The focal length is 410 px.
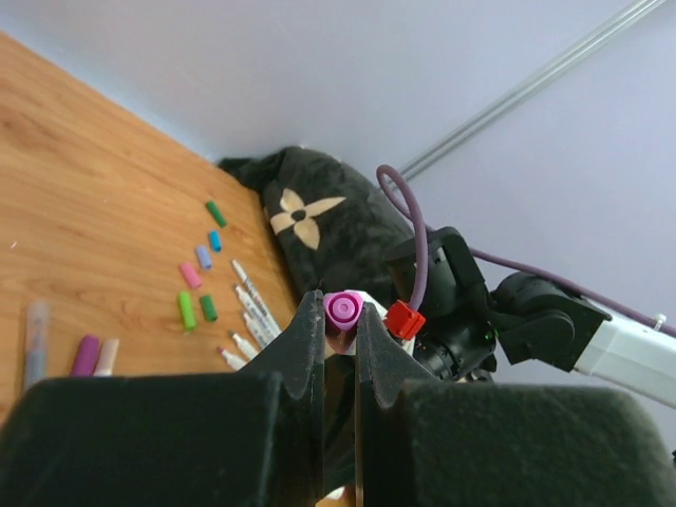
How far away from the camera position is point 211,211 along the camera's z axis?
1.988 feet

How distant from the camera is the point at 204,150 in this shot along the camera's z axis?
2.334 ft

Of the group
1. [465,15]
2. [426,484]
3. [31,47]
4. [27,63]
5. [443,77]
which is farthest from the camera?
[443,77]

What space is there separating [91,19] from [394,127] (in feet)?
1.869

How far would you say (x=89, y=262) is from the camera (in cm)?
36.4

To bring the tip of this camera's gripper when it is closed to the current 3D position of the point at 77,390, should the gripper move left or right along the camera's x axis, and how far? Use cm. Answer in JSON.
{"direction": "left", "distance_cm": 2.2}

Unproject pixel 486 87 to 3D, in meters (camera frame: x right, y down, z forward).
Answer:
(0.311, -0.373, 0.898)

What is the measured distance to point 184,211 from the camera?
547mm

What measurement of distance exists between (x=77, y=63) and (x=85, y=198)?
23.6cm

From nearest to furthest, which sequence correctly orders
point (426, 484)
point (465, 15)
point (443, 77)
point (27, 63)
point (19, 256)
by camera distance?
point (426, 484) → point (19, 256) → point (27, 63) → point (465, 15) → point (443, 77)

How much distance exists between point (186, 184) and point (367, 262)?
0.954 feet

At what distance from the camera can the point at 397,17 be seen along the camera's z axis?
26.38 inches

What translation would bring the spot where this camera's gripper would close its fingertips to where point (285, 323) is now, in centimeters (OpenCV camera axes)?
(-8.6, 7.9, 45.7)

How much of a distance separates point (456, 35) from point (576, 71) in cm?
33.7

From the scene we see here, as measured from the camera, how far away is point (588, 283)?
2.571 ft

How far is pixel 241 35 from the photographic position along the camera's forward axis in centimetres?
58.6

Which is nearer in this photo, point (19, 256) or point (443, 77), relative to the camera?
point (19, 256)

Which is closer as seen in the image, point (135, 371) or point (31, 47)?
point (135, 371)

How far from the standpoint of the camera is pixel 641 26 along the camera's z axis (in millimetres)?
859

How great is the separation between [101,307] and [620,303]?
0.822 m

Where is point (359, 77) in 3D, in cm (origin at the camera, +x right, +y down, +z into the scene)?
(2.7, -32.3, 73.9)

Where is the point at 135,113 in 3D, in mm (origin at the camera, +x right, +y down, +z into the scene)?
(-304, -209, 594)

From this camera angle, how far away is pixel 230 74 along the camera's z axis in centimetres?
62.7

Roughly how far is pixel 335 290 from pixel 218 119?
1.131 ft

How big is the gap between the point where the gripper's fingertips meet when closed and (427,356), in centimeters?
20.7

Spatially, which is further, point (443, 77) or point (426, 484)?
point (443, 77)

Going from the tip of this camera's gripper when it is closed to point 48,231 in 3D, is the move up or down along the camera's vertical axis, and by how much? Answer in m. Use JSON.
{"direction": "up", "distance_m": 0.040}
